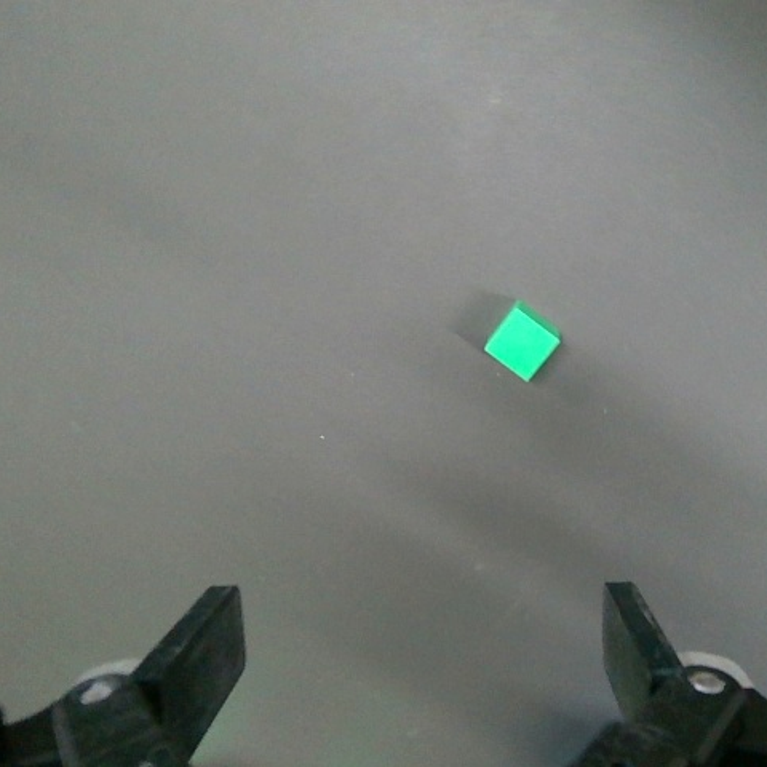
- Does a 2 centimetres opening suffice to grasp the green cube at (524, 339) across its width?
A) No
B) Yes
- A) No
